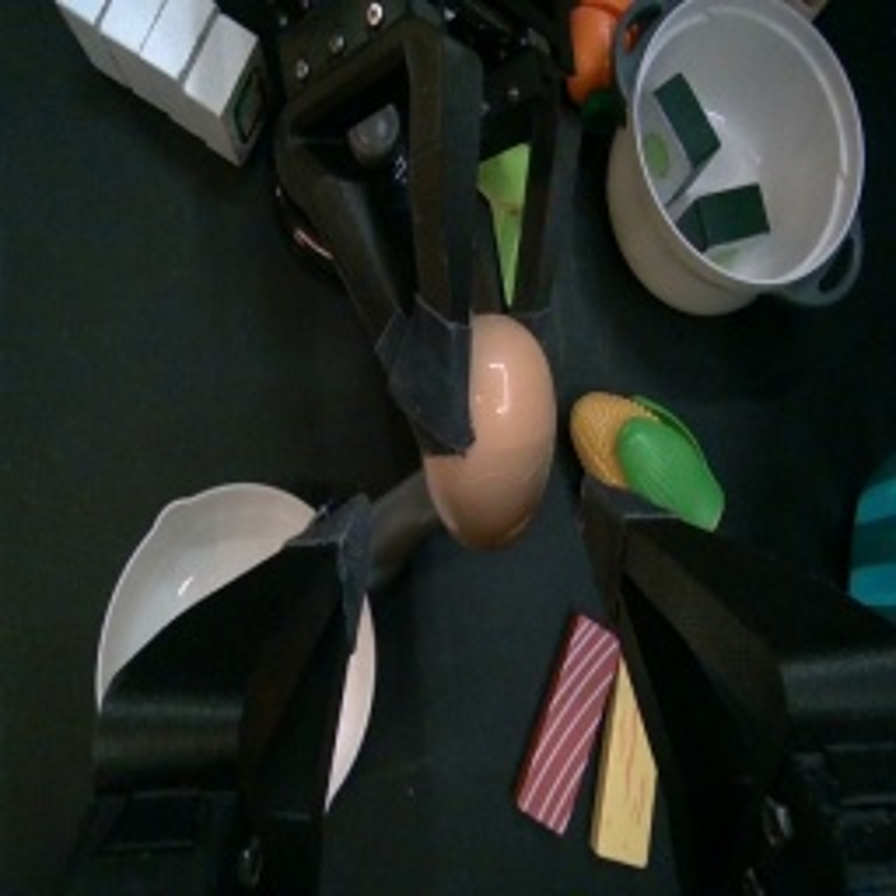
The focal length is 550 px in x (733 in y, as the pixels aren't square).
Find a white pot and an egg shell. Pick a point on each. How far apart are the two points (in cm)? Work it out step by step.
White pot: at (824, 159), depth ≈ 30.3 cm
Egg shell: at (498, 428), depth ≈ 15.0 cm
Gap across the image ≈ 22.7 cm
Depth gap = 30.3 - 15.0 = 15.3 cm
Straight-line distance = √(gap across the image² + depth gap²) = √(22.7² + 15.3²) = 27.4 cm
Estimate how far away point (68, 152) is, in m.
0.29
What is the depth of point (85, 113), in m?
0.30
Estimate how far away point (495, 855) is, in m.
0.27
